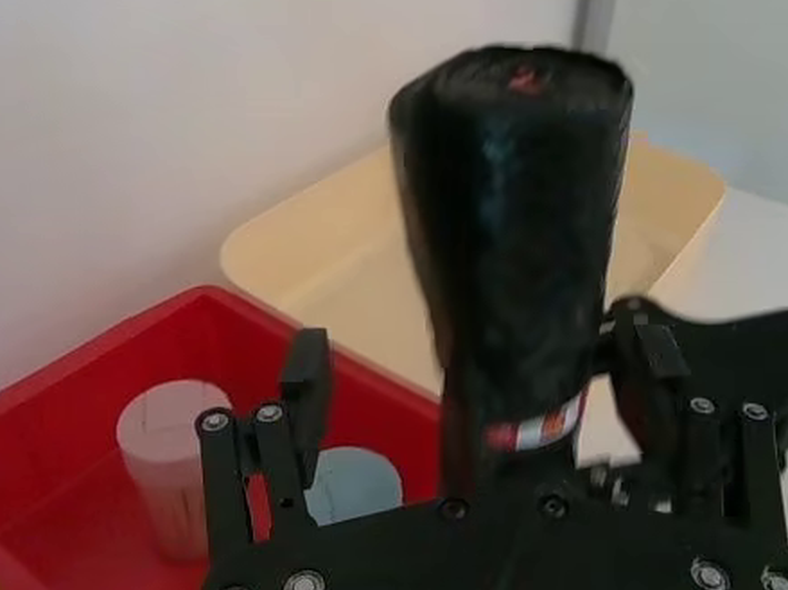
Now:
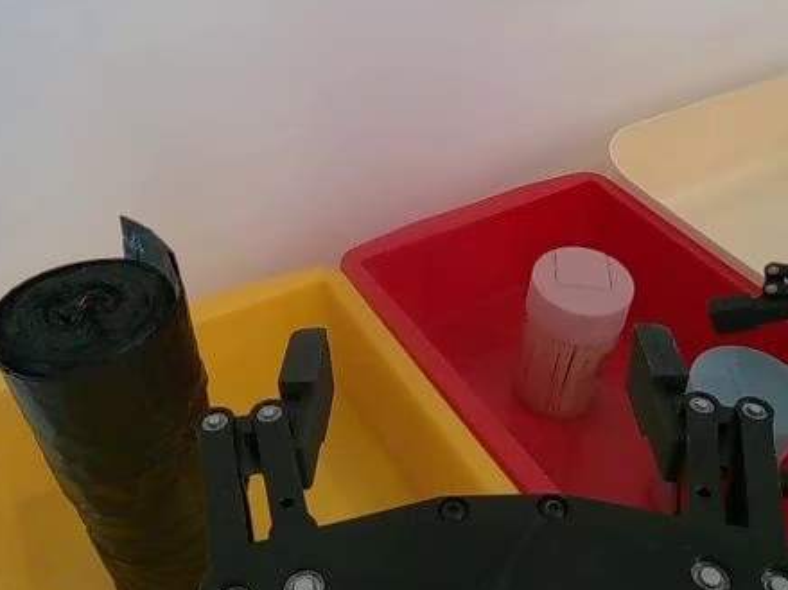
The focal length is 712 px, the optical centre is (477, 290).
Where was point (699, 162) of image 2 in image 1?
[340, 236]
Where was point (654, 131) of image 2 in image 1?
[275, 223]
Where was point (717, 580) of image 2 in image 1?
on the gripper
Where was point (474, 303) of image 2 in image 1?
[107, 455]
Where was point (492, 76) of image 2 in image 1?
[69, 212]
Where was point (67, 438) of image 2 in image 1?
out of view
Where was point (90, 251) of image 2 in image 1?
out of view
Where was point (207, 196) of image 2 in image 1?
out of view
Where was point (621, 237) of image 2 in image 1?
[248, 345]
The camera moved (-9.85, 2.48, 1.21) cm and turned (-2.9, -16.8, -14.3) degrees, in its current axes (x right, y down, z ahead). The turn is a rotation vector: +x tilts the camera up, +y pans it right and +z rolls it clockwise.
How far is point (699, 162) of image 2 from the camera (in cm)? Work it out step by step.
In image 1: (340, 236)
Lens distortion: small
Without the rotation = (340, 236) rotated by (2.9, 16.8, 14.3) degrees = (570, 194)
Disparity in x = 570 - 699 = -129 px
Pixels from centre = 570 - 477 = 93 px
Depth = (focal length * move right - pixels from centre * move ahead) / disparity = (712 * (-9.85) - 93 * 1.21) / (-129) = (-7013.2 - 112.53) / (-129) = -7125.73 / (-129) = 55.2 cm
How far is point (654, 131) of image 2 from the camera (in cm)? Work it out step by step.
In image 1: (275, 223)
Lens distortion: small
Without the rotation = (275, 223) rotated by (2.9, 16.8, 14.3) degrees = (513, 168)
Disparity in x = 513 - 654 = -141 px
Pixels from centre = 513 - 477 = 36 px
Depth = (focal length * move right - pixels from centre * move ahead) / disparity = (712 * (-9.85) - 36 * 1.21) / (-141) = (-7013.2 - 43.56) / (-141) = -7056.76 / (-141) = 50.0 cm
